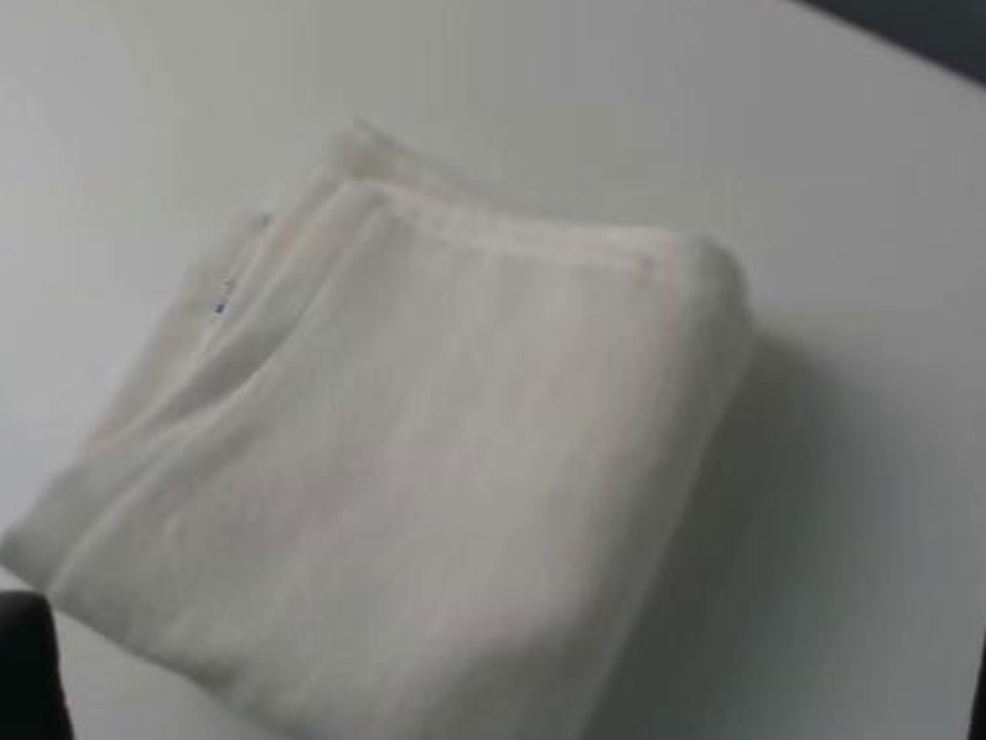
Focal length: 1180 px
**How far must you still advance to be level with the towel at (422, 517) (cm)?**
20 centimeters forward.

**left or right of the gripper, the towel?**
Left, as far as I can tell.

